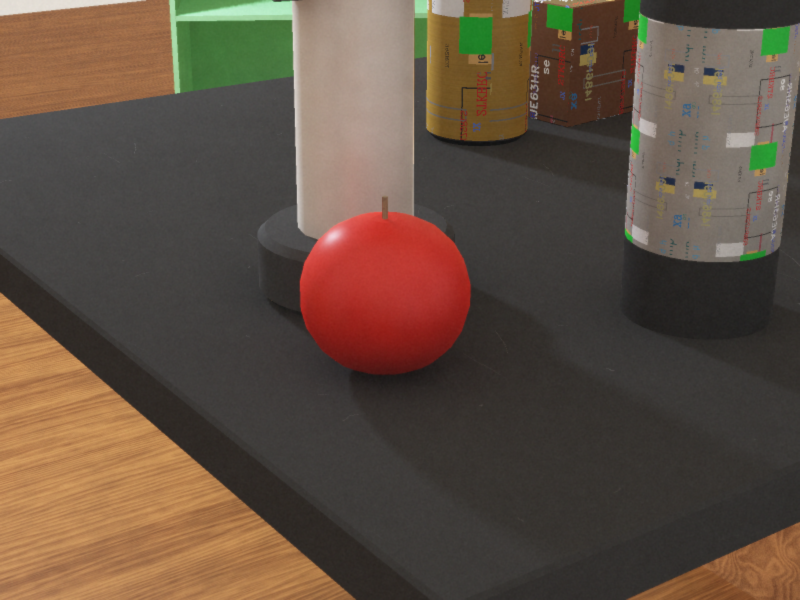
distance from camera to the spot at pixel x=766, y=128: 63.3cm
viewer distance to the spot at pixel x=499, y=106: 97.6cm
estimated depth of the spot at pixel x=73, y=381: 224.0cm
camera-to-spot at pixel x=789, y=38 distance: 62.3cm
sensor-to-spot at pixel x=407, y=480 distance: 54.0cm
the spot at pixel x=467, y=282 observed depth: 61.8cm
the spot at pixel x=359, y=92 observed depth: 66.2cm
